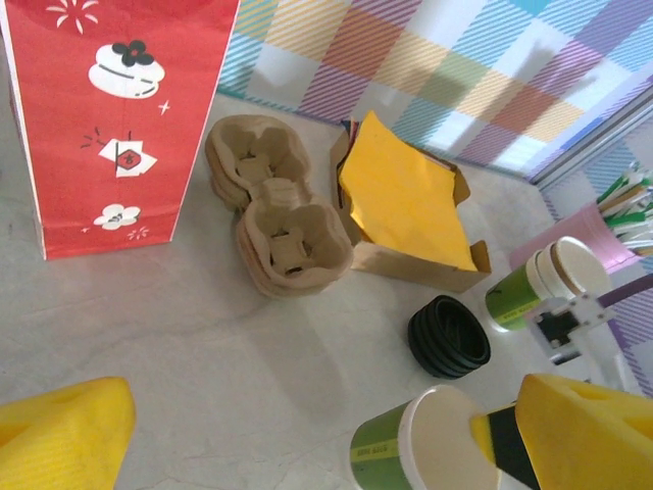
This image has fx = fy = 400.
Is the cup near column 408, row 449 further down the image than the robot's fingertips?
Yes
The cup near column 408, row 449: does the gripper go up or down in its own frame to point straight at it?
Down
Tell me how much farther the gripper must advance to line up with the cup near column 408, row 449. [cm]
Approx. 12.0 cm
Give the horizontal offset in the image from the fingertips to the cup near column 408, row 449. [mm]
Right 61 mm
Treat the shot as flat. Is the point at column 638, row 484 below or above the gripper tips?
Below
